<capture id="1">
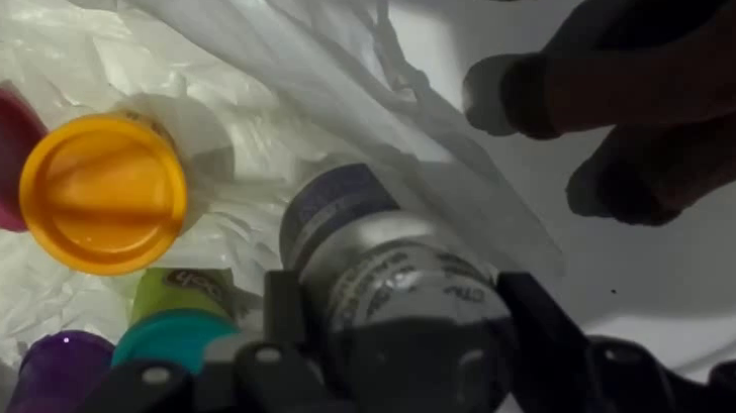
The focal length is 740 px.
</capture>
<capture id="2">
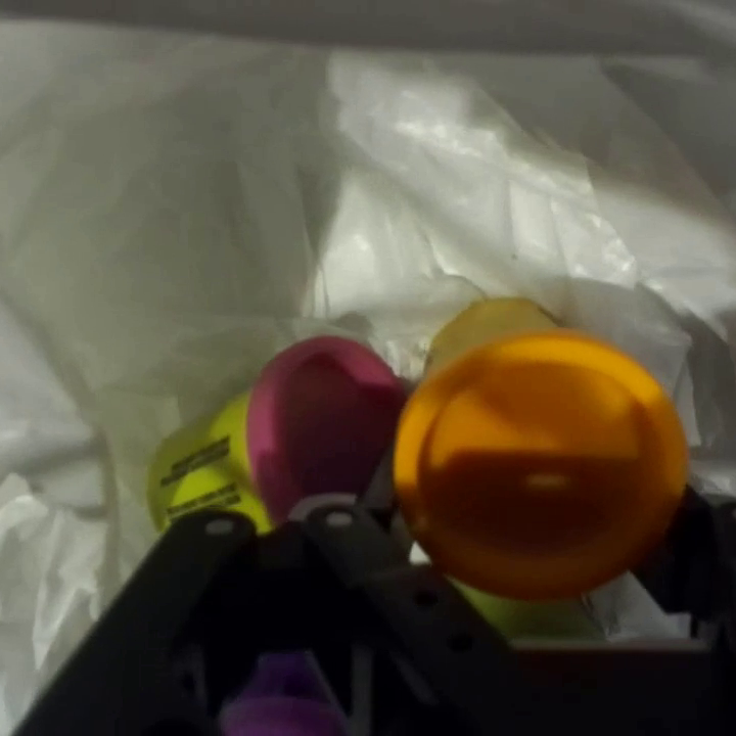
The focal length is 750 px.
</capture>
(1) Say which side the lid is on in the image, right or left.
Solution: Right
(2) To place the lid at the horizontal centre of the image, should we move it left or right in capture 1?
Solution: Right
